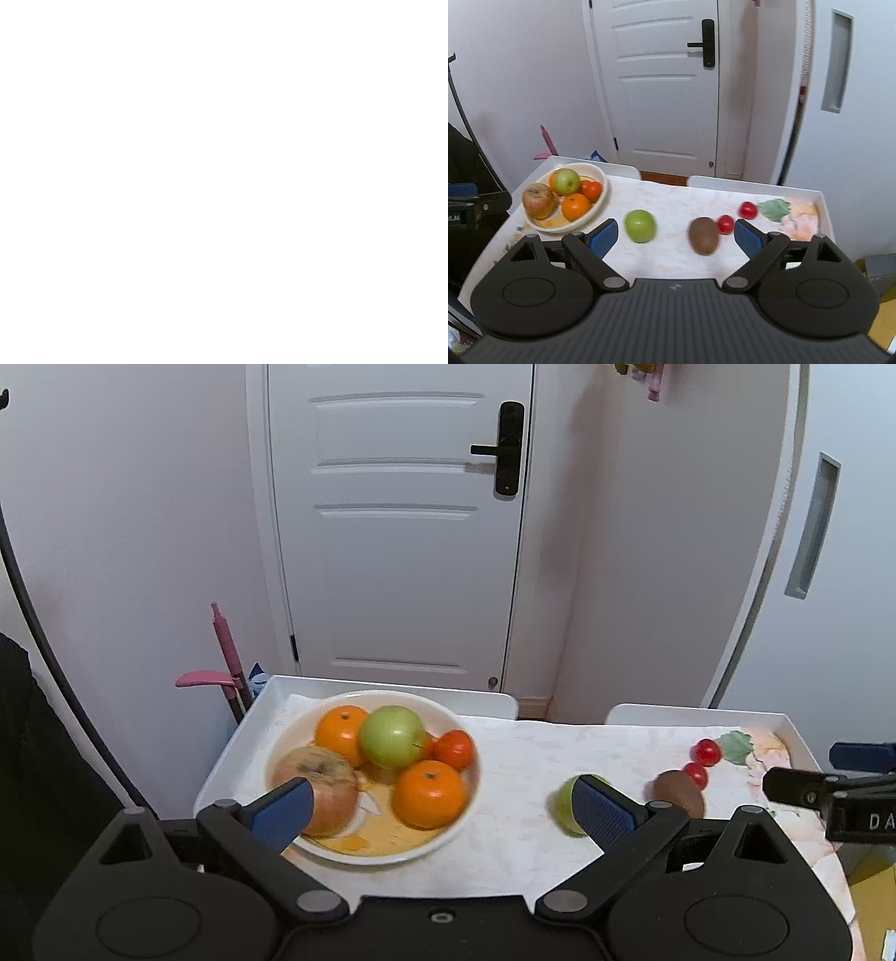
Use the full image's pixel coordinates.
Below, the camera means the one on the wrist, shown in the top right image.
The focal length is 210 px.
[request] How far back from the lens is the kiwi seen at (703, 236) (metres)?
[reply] 0.305 m
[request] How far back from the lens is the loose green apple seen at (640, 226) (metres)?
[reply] 0.316 m
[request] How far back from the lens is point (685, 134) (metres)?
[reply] 1.359 m
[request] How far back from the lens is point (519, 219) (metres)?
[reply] 0.373 m
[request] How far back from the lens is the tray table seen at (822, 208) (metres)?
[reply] 0.309 m
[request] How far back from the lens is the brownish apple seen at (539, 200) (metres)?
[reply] 0.342 m
